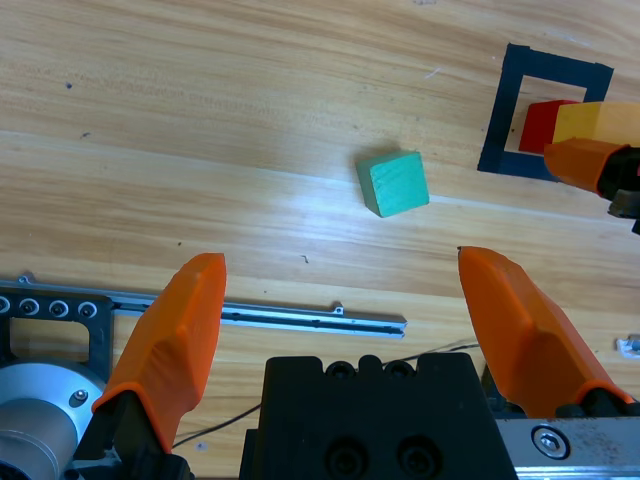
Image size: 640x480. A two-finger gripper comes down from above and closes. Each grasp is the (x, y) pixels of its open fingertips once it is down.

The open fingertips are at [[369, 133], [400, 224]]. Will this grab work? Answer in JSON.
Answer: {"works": true}

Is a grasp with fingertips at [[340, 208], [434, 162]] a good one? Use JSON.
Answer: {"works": true}

